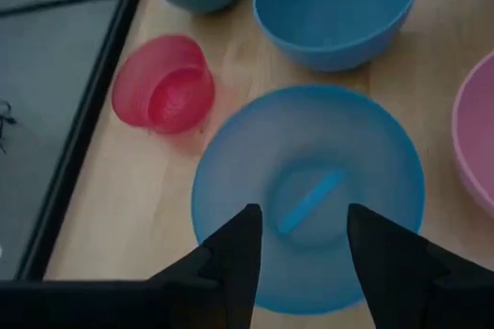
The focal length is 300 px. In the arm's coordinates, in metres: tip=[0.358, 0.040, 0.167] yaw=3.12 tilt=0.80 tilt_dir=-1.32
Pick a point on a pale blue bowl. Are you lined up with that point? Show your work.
Pale blue bowl: pixel (307, 196)
Spot straight below the gripper: (344, 259)
Gap right in the image ≈ -0.028 m
Gap up in the image ≈ 0.058 m
Image right, in the arm's axes = (cos(yaw), sin(yaw)) = (cos(3.12), sin(3.12)) = (-1.000, 0.022)
Image up, in the arm's axes = (-sin(yaw), cos(yaw)) = (-0.022, -1.000)
Move = gap right × image right + gap up × image up = -0.028 × (-1.000, 0.022) + 0.058 × (-0.022, -1.000) = (0.027, -0.059) m
Target = tip + move = (0.358, 0.040) + (0.027, -0.059) = (0.385, -0.019) m
Distance to move = √(0.027² + (-0.059)²) = 0.065 m
Lined up (within 0.02 m)? 0.065 ≥ 0.02, so no
